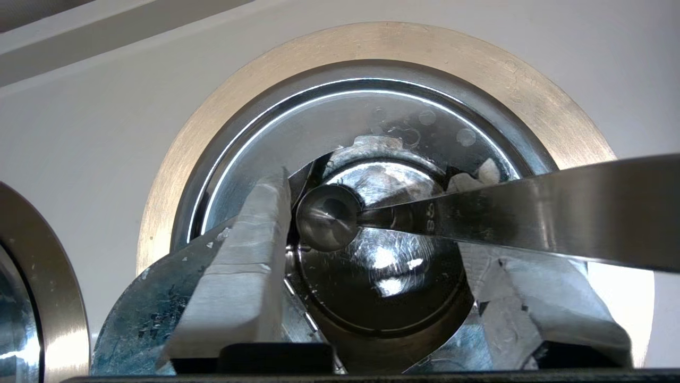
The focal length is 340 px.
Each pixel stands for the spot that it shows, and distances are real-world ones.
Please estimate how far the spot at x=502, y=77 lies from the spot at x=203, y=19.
21.3cm.
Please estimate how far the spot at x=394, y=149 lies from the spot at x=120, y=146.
20.5cm.
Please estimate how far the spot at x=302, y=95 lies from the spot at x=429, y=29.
9.1cm.
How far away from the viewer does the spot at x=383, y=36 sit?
22.1cm.
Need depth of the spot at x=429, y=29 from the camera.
21.6cm.
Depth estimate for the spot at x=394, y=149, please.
21.5cm.
